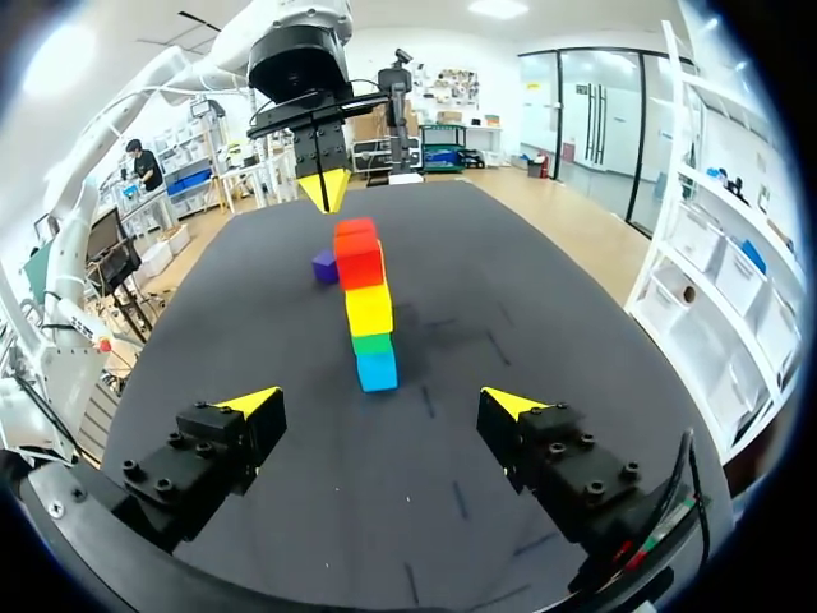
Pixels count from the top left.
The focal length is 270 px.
- Find the true width of the yellow cube located at (370, 316). (in metres) Format: JSON
- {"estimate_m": 0.030}
- Between the yellow cube located at (370, 316) and the small purple cube located at (324, 264), which is further from where the shot was taken? Format: JSON
- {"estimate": "small purple cube"}
